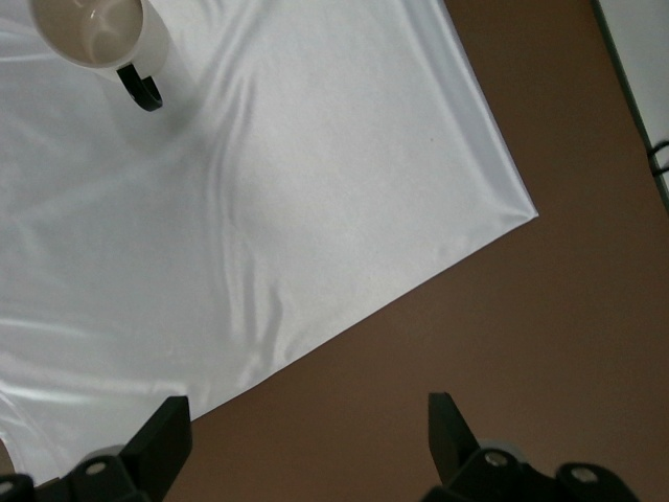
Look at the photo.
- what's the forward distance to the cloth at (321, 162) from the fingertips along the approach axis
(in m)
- 0.322 m along the approach axis.
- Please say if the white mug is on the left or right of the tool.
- Left, as far as I can tell.
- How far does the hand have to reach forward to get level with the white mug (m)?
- The white mug is 0.282 m ahead.
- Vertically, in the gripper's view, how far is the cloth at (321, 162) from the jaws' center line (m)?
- Target offset 0.128 m up.
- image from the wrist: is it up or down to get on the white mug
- Up, in the image.
